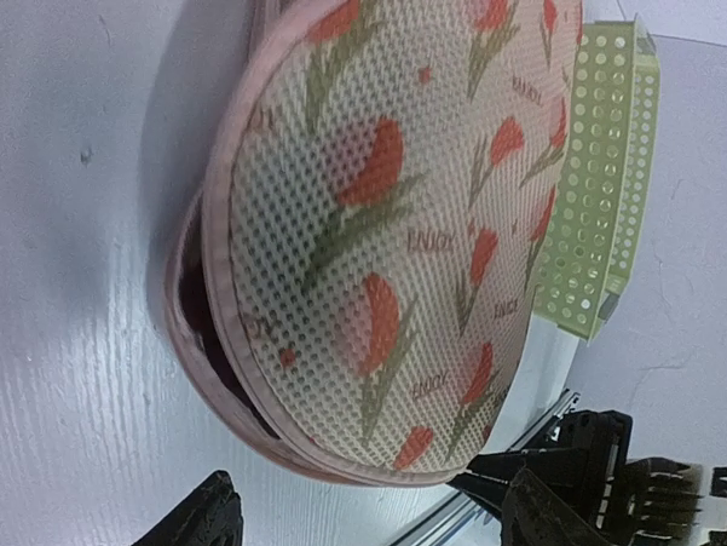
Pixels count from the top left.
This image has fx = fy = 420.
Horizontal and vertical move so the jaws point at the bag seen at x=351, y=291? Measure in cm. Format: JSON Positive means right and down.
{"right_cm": -0.7, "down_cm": -3.3}
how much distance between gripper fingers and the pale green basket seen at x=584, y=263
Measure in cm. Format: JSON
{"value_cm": 29.9}
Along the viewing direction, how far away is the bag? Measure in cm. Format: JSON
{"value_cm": 12.2}
